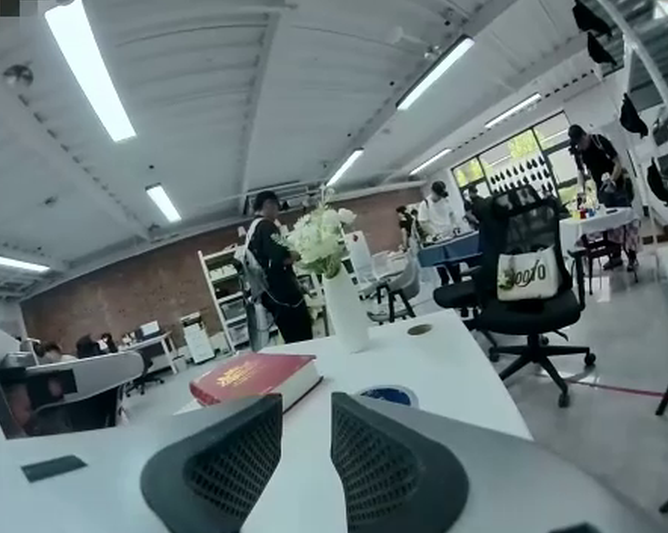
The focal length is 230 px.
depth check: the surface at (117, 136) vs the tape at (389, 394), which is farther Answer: The surface at (117, 136) is further.
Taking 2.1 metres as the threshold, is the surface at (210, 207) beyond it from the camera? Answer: yes
